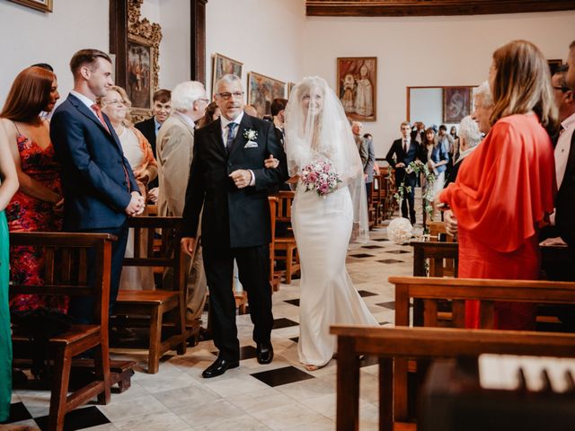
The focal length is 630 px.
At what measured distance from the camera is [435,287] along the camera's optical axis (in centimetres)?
219

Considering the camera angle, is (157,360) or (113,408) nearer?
(113,408)

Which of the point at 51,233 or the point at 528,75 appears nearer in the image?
the point at 528,75

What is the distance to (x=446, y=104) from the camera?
15844mm

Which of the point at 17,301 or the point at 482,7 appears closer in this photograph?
the point at 17,301

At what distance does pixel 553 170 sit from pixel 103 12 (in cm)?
598

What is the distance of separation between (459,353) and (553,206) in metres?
1.40

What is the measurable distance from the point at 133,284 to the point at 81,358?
1216 millimetres

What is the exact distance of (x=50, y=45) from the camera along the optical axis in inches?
248

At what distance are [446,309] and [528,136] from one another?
182 cm

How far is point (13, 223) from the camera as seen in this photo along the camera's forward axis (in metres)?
3.69

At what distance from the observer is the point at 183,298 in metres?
4.38

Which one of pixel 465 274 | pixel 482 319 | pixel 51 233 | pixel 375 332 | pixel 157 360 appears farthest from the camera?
pixel 157 360

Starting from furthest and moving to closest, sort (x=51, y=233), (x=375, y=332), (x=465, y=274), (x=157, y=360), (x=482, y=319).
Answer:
1. (x=157, y=360)
2. (x=51, y=233)
3. (x=465, y=274)
4. (x=482, y=319)
5. (x=375, y=332)

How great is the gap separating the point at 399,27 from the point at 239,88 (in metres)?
12.6

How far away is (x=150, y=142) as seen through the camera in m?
6.21

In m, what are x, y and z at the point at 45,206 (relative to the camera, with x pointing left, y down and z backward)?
(1.47, -0.05, -3.83)

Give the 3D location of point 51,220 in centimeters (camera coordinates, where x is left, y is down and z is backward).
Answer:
(146, 3, -390)

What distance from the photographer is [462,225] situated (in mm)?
2621

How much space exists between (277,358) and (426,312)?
7.23 feet

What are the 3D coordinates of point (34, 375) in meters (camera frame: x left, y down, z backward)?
(1.54, 0.97, -3.82)

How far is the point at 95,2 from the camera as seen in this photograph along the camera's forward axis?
275 inches

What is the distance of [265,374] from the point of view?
3951 millimetres
